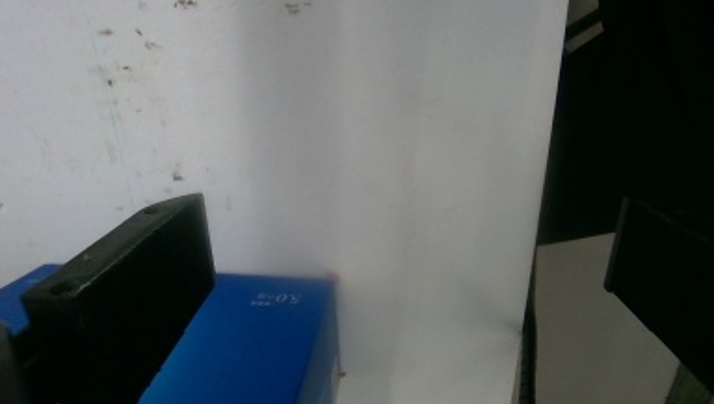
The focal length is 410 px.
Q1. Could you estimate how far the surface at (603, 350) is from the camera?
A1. 107.7 centimeters

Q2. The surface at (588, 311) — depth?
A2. 104.1 centimeters

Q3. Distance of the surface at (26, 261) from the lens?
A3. 34.0 centimeters

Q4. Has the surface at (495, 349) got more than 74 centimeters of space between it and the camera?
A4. No

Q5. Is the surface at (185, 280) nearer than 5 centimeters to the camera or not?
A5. No

